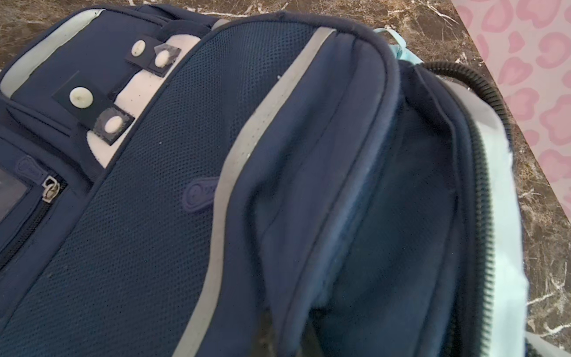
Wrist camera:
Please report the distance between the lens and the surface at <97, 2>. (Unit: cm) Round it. 36 cm
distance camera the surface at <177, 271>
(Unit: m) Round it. 0.13 m
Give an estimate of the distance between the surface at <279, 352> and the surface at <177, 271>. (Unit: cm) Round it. 7 cm
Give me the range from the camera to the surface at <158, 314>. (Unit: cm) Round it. 13 cm
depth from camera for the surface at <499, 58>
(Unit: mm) 622 mm
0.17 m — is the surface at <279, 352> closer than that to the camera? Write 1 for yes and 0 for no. 1
